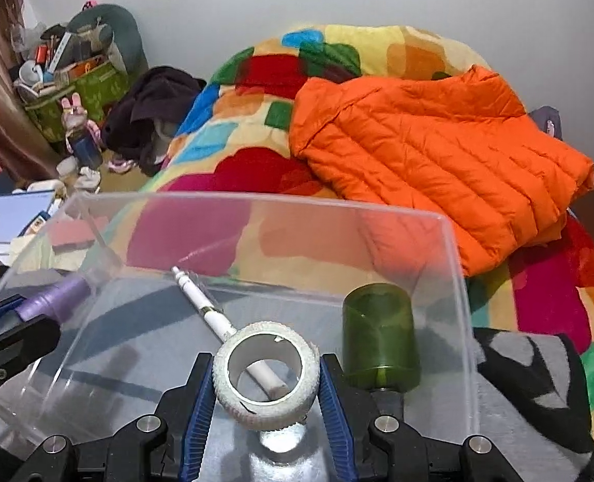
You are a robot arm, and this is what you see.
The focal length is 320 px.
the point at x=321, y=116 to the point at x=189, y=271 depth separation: 24.6 centimeters
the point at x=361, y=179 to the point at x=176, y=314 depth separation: 17.0 centimeters
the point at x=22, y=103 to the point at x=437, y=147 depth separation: 81.5 centimeters
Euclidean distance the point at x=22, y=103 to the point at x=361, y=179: 195.0 centimeters
